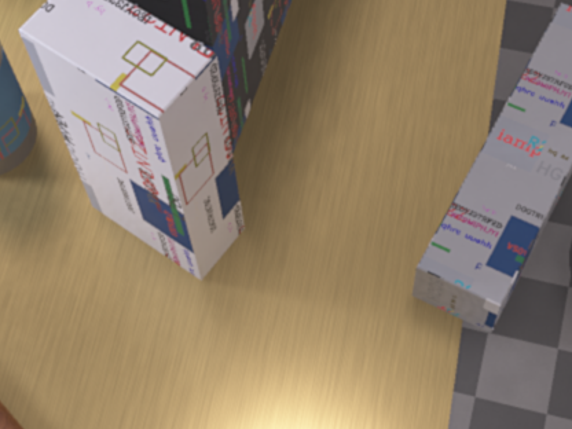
Where along the depth axis is the box at pixel x=523, y=168, counting from the camera? (in centimeters)
Answer: About 59.6 centimetres.
Camera-wise, the point at x=487, y=274 or the point at x=51, y=147, which is closer?
Answer: The point at x=487, y=274.
Estimate the real-world distance between the point at x=98, y=28 and the box at pixel x=523, y=168. (in centimeters)
Answer: About 24.6 centimetres.
Kindly provide the distance between the point at x=66, y=136 and the point at x=88, y=294. (in centimeters)
Answer: About 9.8 centimetres.
Tell me if the point at x=25, y=102 is beyond 40 centimetres from the camera.
Answer: Yes.
If you stretched a string from the point at x=487, y=274 straight to the point at x=25, y=102, how long would it be? (in centimeters)
Answer: About 28.6 centimetres.
